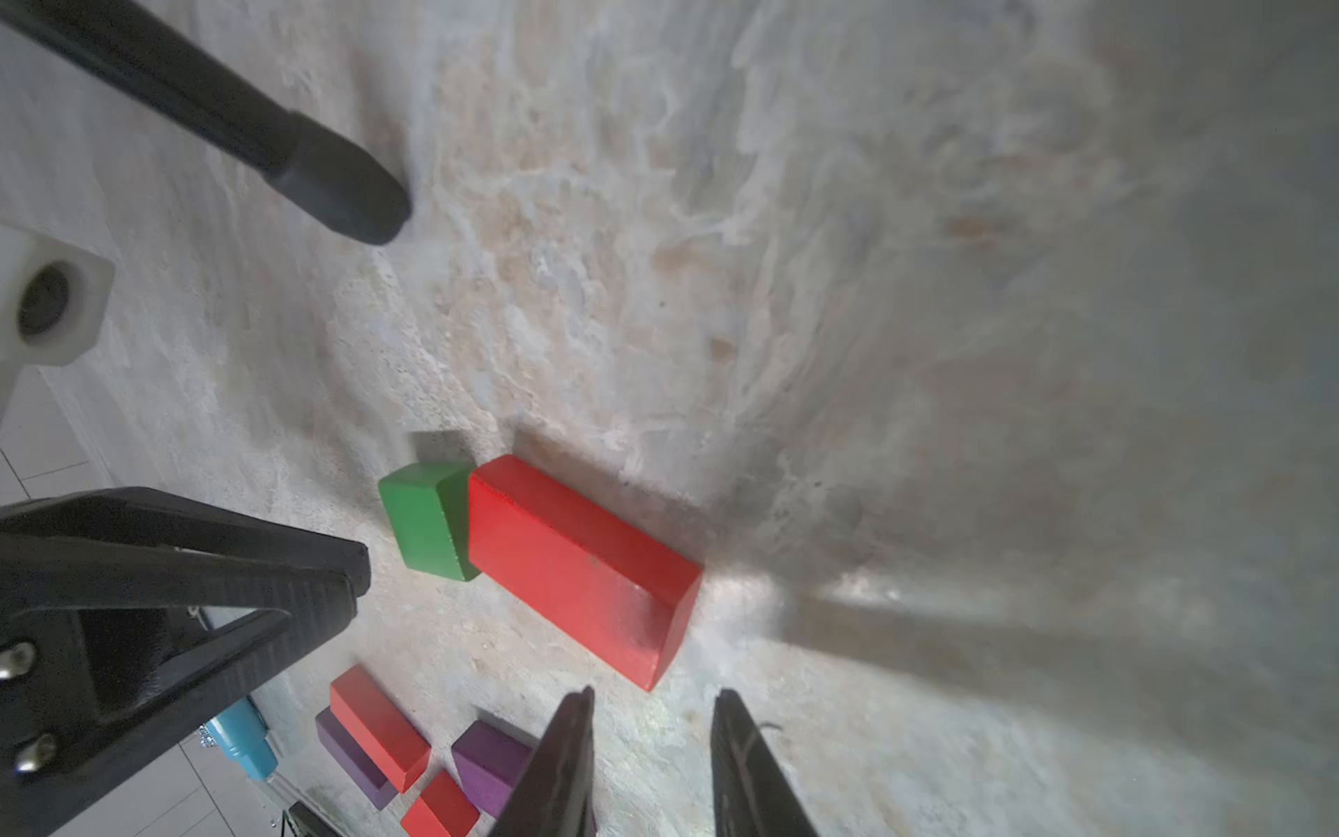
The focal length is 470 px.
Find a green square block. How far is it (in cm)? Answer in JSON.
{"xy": [425, 492], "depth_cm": 13.1}
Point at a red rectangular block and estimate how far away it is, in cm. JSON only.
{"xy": [434, 809], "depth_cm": 23.3}
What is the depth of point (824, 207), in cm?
7.4
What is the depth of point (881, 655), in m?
0.094
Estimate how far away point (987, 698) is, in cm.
8.6
